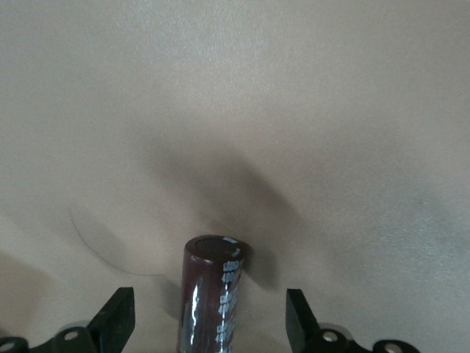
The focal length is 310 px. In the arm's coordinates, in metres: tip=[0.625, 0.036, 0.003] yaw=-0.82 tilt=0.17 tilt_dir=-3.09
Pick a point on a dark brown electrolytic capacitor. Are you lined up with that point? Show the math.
Dark brown electrolytic capacitor: at (212, 305)
Going straight down, the gripper lands at: (209, 309)
Gap right in the image ≈ 0.005 m
Gap up in the image ≈ 0.014 m
Image right, in the arm's axes = (cos(yaw), sin(yaw)) = (cos(-0.82), sin(-0.82)) = (0.682, -0.731)
Image up, in the arm's axes = (-sin(yaw), cos(yaw)) = (0.731, 0.682)
Move = gap right × image right + gap up × image up = 0.005 × (0.682, -0.731) + 0.014 × (0.731, 0.682) = (0.014, 0.006) m
New position = tip + move = (0.625, 0.036) + (0.014, 0.006) = (0.639, 0.042) m
Length of the move = √(0.014² + 0.006²) = 0.015 m
Lined up (within 0.02 m)? 0.015 < 0.02, so yes
